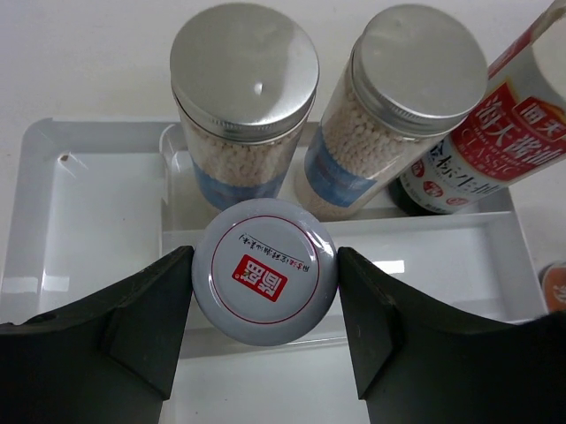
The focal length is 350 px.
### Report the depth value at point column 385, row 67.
Around 14.0 centimeters

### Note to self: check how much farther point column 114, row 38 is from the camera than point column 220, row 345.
Around 6.6 centimeters

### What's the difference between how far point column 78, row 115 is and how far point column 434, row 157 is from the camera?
Around 6.0 centimeters

